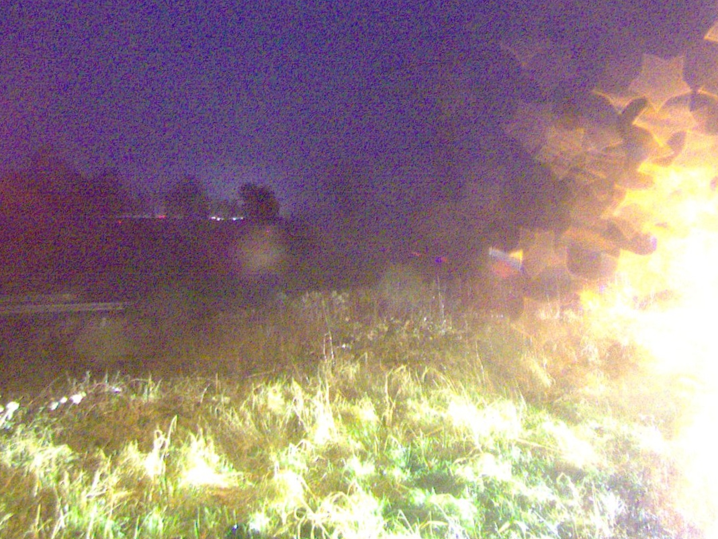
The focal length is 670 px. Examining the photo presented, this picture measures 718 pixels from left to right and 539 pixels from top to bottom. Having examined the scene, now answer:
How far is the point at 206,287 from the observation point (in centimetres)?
4657

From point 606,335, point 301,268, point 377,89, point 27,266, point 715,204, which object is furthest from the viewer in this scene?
point 27,266

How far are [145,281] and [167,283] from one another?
7.52ft

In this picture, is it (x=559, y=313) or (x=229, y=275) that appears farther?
(x=229, y=275)

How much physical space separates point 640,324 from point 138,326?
669 inches

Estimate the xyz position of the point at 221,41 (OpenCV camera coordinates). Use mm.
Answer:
(-444, -709, 2093)

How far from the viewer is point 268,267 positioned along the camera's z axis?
67.2 meters

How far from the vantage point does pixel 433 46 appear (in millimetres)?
2139

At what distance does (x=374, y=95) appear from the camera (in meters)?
2.15

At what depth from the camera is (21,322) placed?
27.0 meters

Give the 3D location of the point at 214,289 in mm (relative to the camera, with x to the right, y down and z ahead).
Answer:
(-9865, 1306, 44928)

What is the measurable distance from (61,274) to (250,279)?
22.9 metres

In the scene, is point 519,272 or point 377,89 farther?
point 519,272

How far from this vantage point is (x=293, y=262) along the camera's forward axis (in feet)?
250

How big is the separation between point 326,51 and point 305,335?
9.74 meters

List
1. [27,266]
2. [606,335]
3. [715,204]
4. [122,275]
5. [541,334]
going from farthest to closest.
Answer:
[27,266] > [122,275] > [715,204] > [541,334] > [606,335]

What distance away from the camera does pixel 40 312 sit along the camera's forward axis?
27.1m

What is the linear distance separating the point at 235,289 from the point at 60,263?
3928 centimetres

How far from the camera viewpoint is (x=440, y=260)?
80355 millimetres

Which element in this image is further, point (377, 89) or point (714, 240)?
point (714, 240)

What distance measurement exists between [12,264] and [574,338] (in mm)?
78730

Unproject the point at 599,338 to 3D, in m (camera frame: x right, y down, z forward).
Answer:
(2.64, 0.72, 7.61)

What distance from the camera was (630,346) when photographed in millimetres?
7576
